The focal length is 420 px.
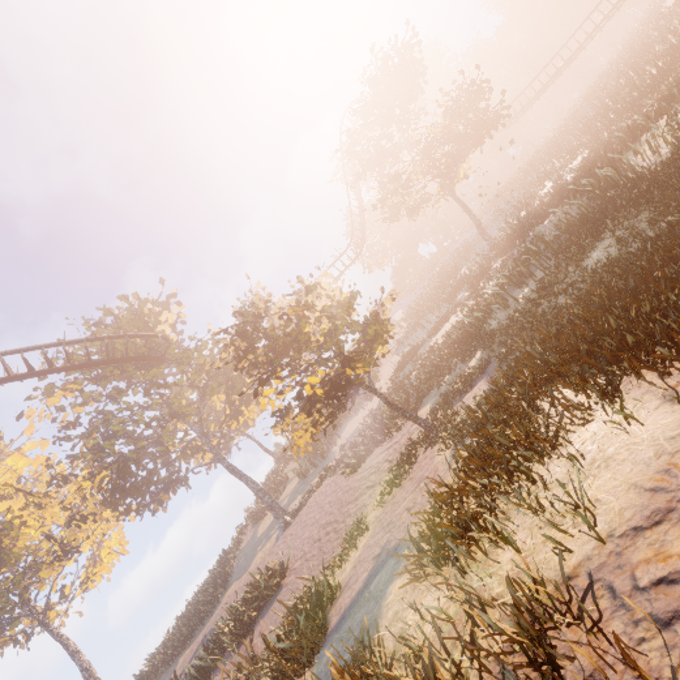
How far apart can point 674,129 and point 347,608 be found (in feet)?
60.2

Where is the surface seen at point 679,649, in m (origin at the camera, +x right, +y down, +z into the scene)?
(1.67, 1.52, 1.98)

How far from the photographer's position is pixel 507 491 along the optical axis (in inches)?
167

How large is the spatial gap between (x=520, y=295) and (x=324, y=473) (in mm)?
18451

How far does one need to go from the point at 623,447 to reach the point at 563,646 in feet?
6.12

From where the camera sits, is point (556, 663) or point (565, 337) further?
point (565, 337)

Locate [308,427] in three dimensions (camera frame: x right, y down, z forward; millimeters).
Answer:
(-921, 2652, 12577)

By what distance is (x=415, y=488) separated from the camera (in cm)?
1028

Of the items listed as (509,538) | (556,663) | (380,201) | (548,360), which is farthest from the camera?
(380,201)

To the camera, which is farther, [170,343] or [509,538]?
[170,343]

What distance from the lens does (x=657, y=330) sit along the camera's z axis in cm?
406

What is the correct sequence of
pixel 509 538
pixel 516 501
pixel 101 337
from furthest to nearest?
pixel 101 337 > pixel 516 501 > pixel 509 538

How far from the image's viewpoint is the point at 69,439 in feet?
93.9

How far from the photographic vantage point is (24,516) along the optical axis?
1011 inches

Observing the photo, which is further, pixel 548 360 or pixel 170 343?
pixel 170 343

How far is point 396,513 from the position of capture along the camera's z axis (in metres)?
10.5

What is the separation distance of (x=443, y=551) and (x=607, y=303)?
4528mm

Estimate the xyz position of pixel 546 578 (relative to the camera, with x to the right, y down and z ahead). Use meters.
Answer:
(1.57, 1.82, 3.10)

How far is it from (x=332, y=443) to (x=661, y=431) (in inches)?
1158

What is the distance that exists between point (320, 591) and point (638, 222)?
1218 centimetres

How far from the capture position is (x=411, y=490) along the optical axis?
1074 cm

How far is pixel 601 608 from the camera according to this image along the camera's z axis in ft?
8.31

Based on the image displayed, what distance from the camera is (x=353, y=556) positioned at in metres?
12.1
